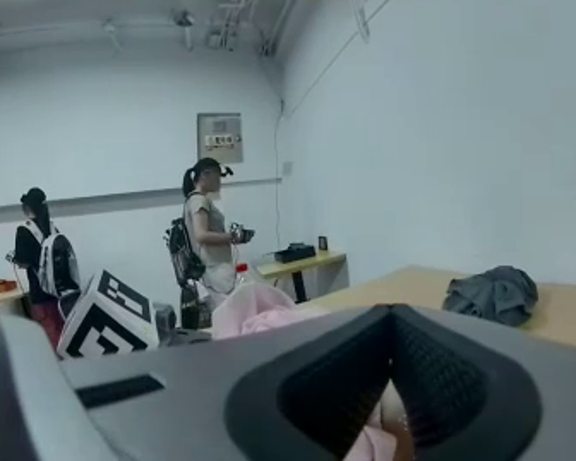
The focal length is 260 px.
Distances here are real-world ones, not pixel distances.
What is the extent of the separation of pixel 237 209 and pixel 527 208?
8.723 feet

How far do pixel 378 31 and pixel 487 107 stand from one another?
845mm

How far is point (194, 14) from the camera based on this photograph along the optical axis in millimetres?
2204

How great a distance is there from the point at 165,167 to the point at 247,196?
0.89m

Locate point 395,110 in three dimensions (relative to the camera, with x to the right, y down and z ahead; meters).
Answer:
(0.503, -0.591, 1.109)

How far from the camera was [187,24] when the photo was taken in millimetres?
1982

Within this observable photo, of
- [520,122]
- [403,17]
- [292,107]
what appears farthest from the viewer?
[292,107]

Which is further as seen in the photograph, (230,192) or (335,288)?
(230,192)

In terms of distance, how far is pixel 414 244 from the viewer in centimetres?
119.2

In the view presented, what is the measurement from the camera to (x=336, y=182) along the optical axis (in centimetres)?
185.5

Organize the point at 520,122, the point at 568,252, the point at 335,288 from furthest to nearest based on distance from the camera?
the point at 335,288 → the point at 520,122 → the point at 568,252

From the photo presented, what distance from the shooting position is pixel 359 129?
144.7cm

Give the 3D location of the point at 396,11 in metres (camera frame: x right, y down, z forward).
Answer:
(0.460, -1.092, 0.920)

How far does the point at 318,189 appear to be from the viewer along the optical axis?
2203 mm

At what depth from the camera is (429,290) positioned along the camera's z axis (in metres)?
0.85

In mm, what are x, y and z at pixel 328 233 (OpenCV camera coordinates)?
(326, 33, 2179)

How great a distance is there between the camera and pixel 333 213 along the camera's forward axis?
2001mm

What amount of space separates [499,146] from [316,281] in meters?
2.25

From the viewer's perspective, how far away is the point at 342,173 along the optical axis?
5.759 ft

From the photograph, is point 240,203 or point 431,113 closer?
point 431,113

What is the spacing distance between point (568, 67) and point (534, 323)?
0.73m

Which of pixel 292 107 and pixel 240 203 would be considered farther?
pixel 240 203

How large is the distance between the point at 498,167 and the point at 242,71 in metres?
2.92
